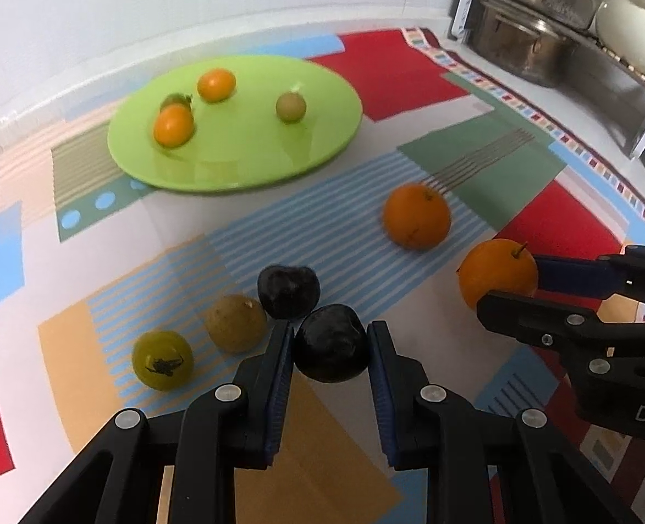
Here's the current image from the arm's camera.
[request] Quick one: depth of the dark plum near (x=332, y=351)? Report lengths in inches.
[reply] 4.1 inches.
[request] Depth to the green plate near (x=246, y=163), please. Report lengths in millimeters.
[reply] 226 millimeters.
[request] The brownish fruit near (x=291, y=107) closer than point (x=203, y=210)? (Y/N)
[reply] N.
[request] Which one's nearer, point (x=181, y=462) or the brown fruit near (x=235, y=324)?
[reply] Point (x=181, y=462).
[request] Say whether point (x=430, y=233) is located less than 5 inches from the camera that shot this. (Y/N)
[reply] N.
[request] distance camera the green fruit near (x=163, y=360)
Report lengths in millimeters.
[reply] 129 millimeters.
